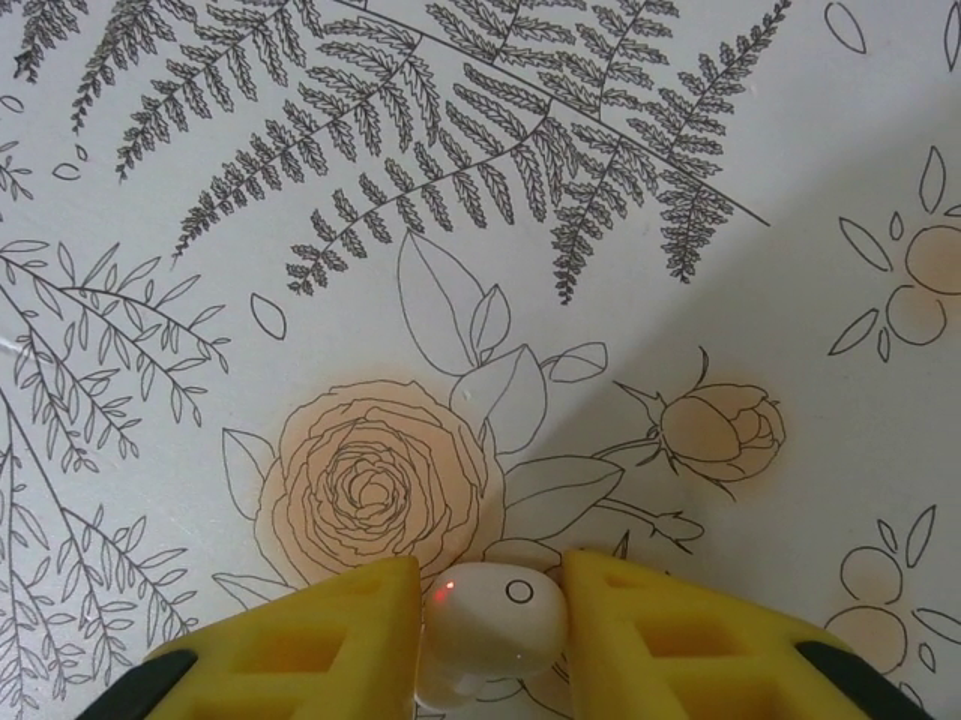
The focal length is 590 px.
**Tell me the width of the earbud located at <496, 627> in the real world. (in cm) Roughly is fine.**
2 centimetres

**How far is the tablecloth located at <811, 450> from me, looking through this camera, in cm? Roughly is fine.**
9 centimetres

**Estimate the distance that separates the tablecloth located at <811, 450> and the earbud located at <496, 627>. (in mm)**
57 millimetres

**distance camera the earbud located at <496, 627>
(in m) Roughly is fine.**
0.08 metres

